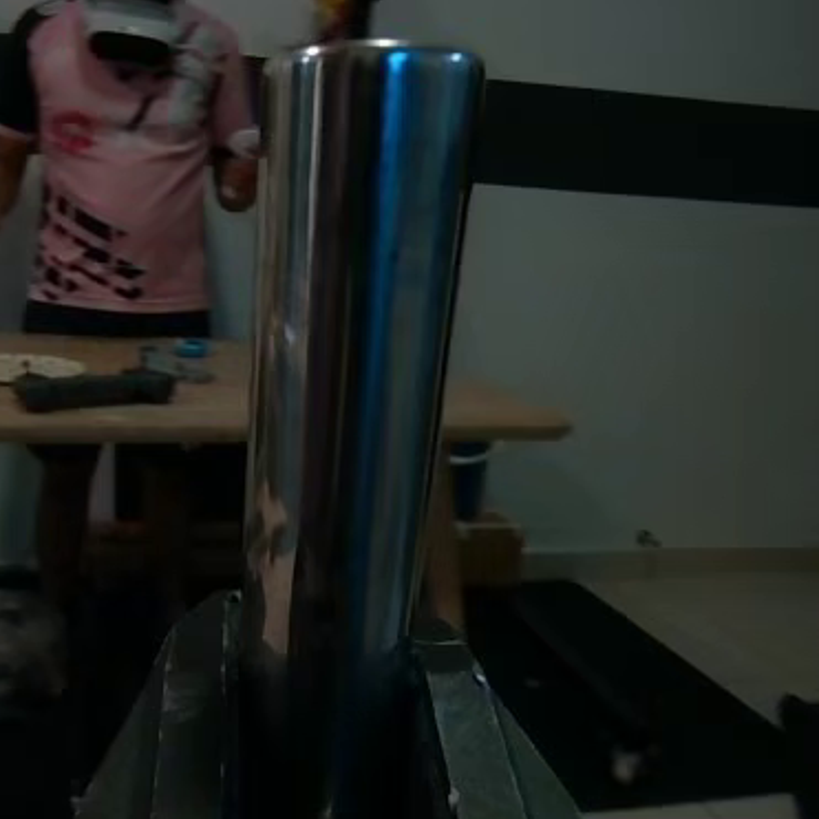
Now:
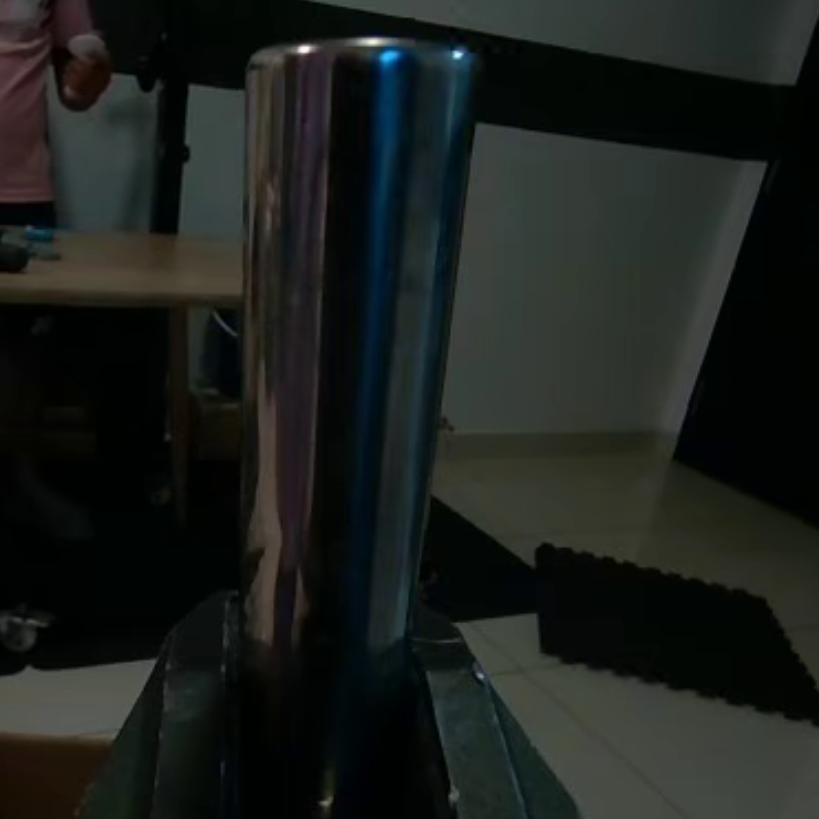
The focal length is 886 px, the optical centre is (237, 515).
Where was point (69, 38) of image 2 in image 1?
[229, 135]
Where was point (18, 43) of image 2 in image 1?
[174, 145]
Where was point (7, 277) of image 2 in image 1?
[149, 409]
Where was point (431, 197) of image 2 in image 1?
on the gripper
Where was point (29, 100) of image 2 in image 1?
[184, 204]
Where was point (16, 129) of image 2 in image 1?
[169, 234]
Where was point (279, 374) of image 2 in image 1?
on the gripper
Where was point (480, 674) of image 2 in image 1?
on the gripper
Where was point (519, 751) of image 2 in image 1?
on the gripper
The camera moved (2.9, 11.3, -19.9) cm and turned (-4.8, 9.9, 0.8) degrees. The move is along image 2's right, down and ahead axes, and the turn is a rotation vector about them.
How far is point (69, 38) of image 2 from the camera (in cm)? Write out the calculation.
Match in image 1: (229, 135)
Lens distortion: small
Corrected for the turn = (229, 135) rotated by (4.8, -9.9, -0.8) degrees = (64, 37)
Disparity in x = 64 - 69 = -5 px, too small to triangulate
Depth by eye ≈ 150.1 cm
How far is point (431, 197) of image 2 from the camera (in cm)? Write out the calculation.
Match in image 1: it moves with the camera, so can't triangulate
Depth by eye ≈ 6.7 cm
